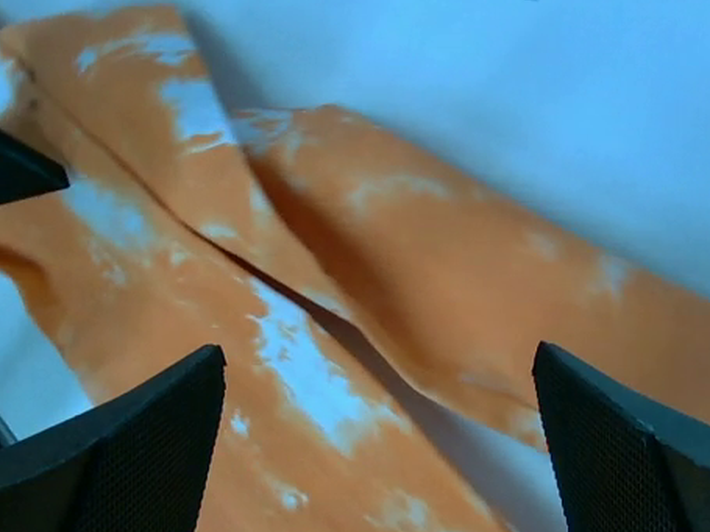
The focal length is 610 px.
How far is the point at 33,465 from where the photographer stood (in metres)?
0.08

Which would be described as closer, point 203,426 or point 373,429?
point 203,426

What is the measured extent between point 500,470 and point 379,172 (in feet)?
0.51

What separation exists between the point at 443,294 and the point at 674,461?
19.7 cm

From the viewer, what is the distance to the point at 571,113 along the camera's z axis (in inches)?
10.95

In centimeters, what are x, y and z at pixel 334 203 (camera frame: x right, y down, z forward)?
(-0.9, -2.9, 29.0)

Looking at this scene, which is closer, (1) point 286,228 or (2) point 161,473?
(2) point 161,473

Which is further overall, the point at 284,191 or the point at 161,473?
the point at 284,191

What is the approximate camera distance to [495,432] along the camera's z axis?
29.2 cm

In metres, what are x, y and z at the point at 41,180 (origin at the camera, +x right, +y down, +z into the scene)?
(-0.162, -0.044, 0.323)

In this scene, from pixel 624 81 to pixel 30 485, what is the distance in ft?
0.90

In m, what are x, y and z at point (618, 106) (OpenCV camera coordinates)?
(0.119, -0.072, 0.270)

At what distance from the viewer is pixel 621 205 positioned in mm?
269

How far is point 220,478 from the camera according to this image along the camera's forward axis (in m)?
0.36

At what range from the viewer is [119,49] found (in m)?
0.34

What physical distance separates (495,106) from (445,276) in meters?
0.09

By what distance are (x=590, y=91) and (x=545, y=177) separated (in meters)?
0.04

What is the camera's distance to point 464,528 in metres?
0.29

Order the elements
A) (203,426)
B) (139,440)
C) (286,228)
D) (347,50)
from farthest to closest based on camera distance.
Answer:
(347,50), (286,228), (203,426), (139,440)

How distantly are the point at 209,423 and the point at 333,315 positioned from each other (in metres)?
0.18

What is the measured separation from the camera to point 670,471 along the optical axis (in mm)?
79

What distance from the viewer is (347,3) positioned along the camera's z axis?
0.33 m

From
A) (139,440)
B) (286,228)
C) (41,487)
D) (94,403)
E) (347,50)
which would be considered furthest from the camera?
(94,403)
